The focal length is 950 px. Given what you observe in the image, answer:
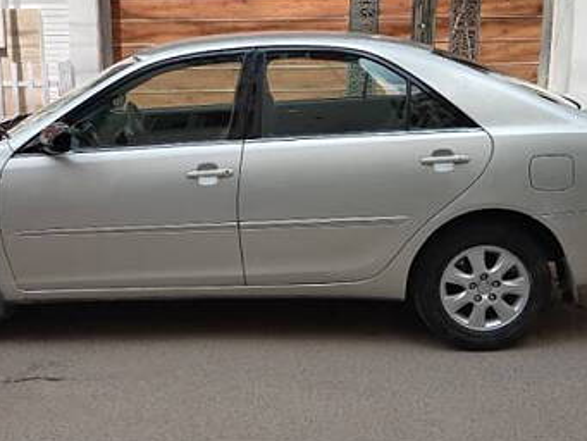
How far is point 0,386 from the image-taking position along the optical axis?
14.7 feet

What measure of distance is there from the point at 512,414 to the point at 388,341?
3.28 feet

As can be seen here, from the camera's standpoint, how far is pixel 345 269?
16.2 feet

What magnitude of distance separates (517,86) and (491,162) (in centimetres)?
50

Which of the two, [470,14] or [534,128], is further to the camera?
[470,14]

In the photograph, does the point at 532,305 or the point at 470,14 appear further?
the point at 470,14

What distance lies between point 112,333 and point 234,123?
137cm

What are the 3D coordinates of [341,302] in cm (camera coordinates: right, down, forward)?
(29, 49, 582)

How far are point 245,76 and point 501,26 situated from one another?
19.6ft

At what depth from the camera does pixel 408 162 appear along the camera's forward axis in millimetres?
4825

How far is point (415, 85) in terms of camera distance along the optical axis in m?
4.94

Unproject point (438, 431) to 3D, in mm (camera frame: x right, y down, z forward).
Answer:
(603, 886, 4102)

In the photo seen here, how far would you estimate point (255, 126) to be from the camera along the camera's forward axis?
4861mm

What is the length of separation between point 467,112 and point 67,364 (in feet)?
7.83

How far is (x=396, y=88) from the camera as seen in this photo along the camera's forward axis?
496 cm

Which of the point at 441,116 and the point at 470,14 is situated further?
the point at 470,14

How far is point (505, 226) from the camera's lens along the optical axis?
495 cm

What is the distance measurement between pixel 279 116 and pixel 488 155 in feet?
3.46

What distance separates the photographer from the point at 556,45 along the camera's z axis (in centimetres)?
1037

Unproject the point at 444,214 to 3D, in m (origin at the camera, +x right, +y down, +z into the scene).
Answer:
(0.75, -0.03, 4.84)

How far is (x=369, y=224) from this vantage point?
4861 mm
